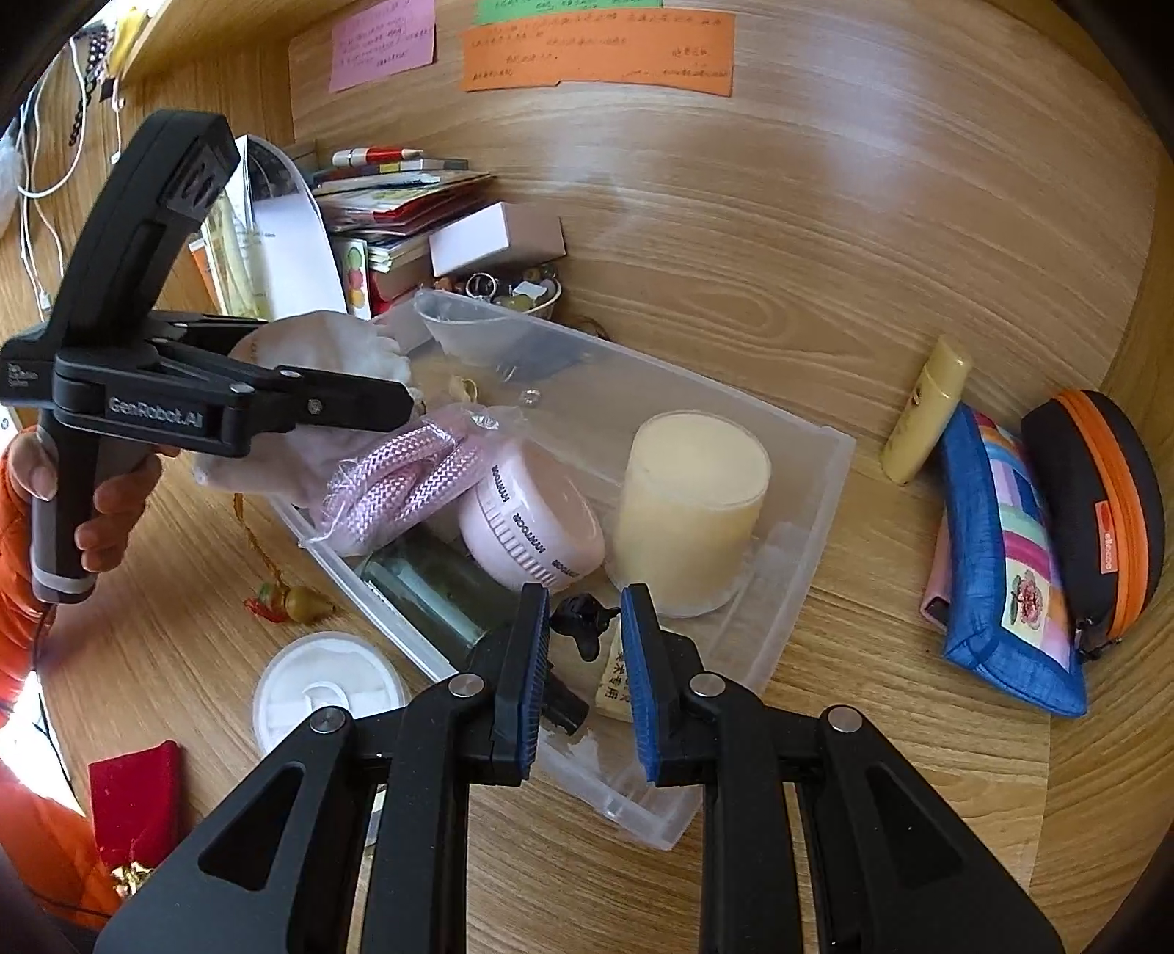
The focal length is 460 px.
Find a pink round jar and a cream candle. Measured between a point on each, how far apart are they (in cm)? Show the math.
Pink round jar: at (529, 529), depth ~ 15.1 cm
Cream candle: at (690, 507), depth ~ 14.8 cm
Gap across the image ~ 5.4 cm
Depth gap = 15.1 - 14.8 = 0.3 cm
Distance = sqrt(gap across the image**2 + depth gap**2) = sqrt(5.4**2 + 0.3**2) = 5.4 cm
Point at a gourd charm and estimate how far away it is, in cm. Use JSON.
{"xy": [294, 602], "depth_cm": 17.3}
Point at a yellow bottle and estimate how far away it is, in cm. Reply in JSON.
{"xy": [929, 412], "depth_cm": 21.2}
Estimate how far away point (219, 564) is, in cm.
19.8
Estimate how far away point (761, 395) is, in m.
0.32
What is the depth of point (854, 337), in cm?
25.5
